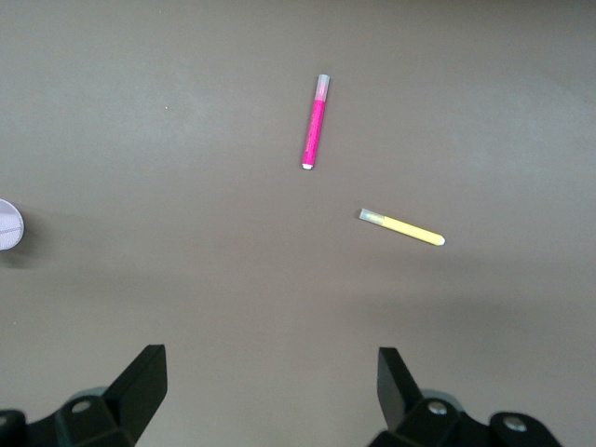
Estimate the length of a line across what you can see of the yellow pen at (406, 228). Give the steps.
Actual span ≈ 13.4 cm
Edges: (361, 213), (444, 242)
Span in pixels = sqrt((444 - 361)^2 + (242 - 213)^2) = 88 px
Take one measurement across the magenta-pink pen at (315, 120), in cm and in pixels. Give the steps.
Actual span ≈ 13.5 cm
Edges: (307, 169), (324, 75)
Span in pixels = sqrt((324 - 307)^2 + (169 - 75)^2) = 96 px
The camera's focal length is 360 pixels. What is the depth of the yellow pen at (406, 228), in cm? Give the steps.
Depth = focal length * actual span / span in pixels = 360 * 13.4 / 88 = 54.8 cm
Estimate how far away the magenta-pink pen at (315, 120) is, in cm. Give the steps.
Depth = focal length * actual span / span in pixels = 360 * 13.5 / 96 = 50.6 cm
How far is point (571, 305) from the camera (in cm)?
55.8
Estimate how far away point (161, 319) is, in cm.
58.0
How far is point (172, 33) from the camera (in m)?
0.514
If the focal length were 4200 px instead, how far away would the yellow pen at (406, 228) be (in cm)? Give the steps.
Depth = focal length * actual span / span in pixels = 4200 * 13.4 / 88 = 639.5 cm
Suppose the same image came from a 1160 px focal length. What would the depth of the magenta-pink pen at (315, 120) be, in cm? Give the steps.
Depth = focal length * actual span / span in pixels = 1160 * 13.5 / 96 = 163.1 cm
